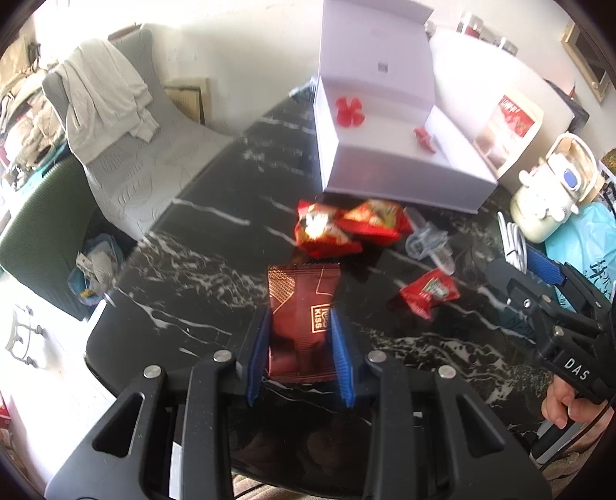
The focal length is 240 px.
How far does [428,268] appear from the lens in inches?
8.01

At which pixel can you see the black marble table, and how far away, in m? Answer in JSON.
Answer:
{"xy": [185, 265], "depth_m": 0.179}

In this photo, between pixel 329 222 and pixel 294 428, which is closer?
pixel 294 428

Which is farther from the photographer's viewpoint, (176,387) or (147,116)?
(147,116)

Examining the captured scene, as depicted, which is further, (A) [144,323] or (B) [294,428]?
(A) [144,323]

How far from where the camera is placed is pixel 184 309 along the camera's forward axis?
15.9 cm

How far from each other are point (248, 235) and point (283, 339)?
0.111 m

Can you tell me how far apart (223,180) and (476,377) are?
0.320 metres

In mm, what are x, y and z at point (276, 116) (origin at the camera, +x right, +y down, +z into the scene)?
(-36, -199, 323)

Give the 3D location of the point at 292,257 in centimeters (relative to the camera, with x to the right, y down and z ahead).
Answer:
(-0.6, 0.9, 19.4)

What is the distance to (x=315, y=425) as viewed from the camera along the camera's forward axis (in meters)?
0.125

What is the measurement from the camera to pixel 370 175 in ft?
0.726

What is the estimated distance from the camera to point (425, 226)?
0.665 ft

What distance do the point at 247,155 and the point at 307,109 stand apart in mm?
167

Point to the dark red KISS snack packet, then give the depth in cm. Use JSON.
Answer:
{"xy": [302, 308], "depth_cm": 12.0}

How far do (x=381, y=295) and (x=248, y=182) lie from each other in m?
0.170

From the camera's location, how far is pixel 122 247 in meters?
0.701

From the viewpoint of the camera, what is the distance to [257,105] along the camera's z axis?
71.2 cm

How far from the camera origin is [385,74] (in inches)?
12.22
